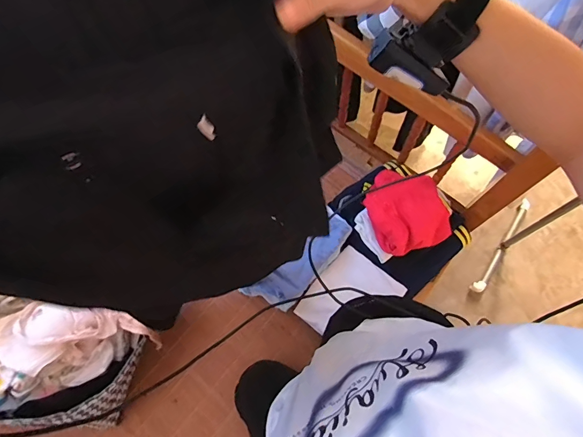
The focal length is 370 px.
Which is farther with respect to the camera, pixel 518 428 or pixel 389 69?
pixel 389 69

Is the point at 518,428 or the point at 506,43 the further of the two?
the point at 506,43

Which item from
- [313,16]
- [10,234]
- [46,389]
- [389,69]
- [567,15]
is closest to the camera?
[313,16]

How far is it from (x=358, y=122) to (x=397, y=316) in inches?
45.21

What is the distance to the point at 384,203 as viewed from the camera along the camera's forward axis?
2.845 ft

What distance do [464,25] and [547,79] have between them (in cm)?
6.9

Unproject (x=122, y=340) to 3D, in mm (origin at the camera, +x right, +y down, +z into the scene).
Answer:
(-387, 283, 892)

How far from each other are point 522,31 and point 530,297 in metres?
1.306

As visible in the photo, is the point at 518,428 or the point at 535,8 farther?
the point at 535,8

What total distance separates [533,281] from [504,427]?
1380mm

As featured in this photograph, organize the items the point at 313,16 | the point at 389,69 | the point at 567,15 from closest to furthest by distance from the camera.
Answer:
1. the point at 313,16
2. the point at 389,69
3. the point at 567,15

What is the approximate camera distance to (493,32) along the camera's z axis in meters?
0.251

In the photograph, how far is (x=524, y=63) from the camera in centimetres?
24.9

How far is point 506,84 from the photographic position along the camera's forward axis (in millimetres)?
265

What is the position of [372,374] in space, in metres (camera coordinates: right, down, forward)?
(0.073, 0.140, 0.327)

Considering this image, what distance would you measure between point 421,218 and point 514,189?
8.19 inches

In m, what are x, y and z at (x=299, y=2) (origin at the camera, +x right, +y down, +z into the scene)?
(0.006, -0.132, 0.227)

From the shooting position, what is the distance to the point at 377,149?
1.102 meters

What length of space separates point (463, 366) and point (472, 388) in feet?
0.082

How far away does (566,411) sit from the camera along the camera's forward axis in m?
0.191

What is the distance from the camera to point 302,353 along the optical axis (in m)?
0.927

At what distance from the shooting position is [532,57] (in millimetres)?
246

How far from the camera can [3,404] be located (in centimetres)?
87.8
